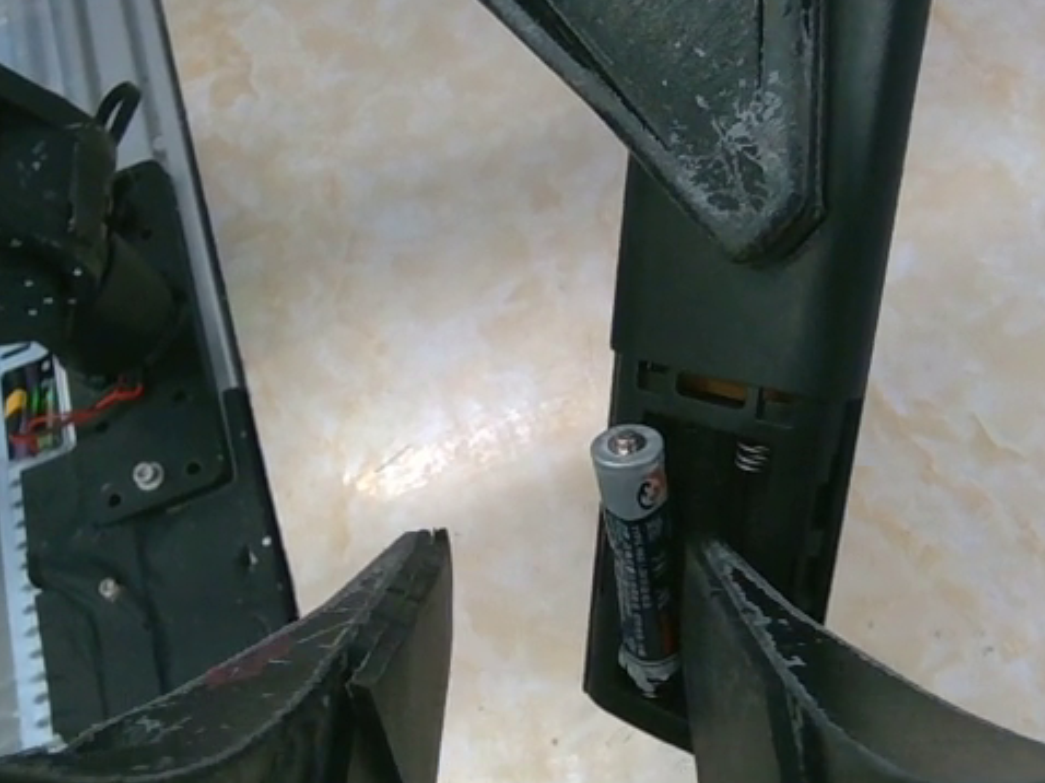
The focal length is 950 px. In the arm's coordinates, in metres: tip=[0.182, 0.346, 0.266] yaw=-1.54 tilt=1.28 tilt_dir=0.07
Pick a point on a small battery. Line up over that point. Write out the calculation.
Small battery: pixel (628, 451)
Where the gripper would land: (652, 720)
Offset right in the image ≈ 0.012 m, ignoring height (the point only appears left of the landing spot because of the viewpoint)
Offset up in the image ≈ 0.009 m
Image right, in the arm's axes = (cos(yaw), sin(yaw)) = (cos(-1.54), sin(-1.54)) = (0.031, -1.000)
Image up, in the arm's axes = (-sin(yaw), cos(yaw)) = (1.000, 0.031)
Move = offset right · image right + offset up · image up = 0.012 · (0.031, -1.000) + 0.009 · (1.000, 0.031) = (0.009, -0.012) m
New position = tip + move = (0.182, 0.346) + (0.009, -0.012) = (0.191, 0.334) m
Distance to move = √(0.009² + (-0.012)²) = 0.015 m
Lined up before moving (within 0.02 m)? 0.015 < 0.02, so yes
